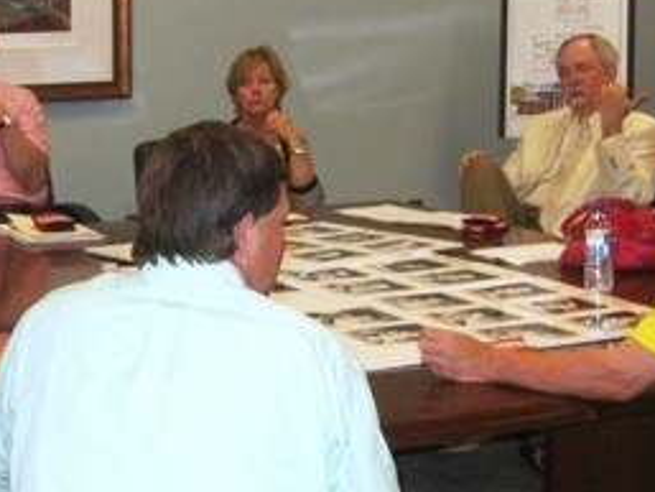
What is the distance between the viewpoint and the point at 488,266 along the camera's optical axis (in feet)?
12.3

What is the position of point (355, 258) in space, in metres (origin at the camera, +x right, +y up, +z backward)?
(0.06, -0.03, -3.80)

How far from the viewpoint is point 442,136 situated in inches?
258

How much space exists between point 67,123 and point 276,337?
4115 millimetres

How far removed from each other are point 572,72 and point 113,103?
1670 mm

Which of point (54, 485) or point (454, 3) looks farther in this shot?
point (454, 3)

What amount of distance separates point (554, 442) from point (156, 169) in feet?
4.95

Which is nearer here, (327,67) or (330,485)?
(330,485)

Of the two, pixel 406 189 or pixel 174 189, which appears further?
pixel 406 189

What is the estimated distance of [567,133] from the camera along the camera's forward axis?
5230 millimetres

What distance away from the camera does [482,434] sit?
2.64 metres

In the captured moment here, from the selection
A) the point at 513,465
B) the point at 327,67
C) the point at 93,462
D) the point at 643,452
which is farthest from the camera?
the point at 327,67

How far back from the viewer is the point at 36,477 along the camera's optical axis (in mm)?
1735

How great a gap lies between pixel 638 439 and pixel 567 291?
1.14 feet

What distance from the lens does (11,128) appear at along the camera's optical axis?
488 centimetres

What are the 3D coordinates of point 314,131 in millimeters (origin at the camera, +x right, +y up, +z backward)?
(-50, 442, -6259)

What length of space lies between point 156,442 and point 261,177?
14.5 inches

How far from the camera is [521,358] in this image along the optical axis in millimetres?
2795

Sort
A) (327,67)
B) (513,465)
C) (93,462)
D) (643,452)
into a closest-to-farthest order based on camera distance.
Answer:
(93,462), (643,452), (513,465), (327,67)

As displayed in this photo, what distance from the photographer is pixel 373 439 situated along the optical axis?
1831 mm

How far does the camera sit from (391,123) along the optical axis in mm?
6428

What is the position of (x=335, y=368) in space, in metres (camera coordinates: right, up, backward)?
(0.01, -0.13, -1.78)

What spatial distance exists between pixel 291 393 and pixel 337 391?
63mm
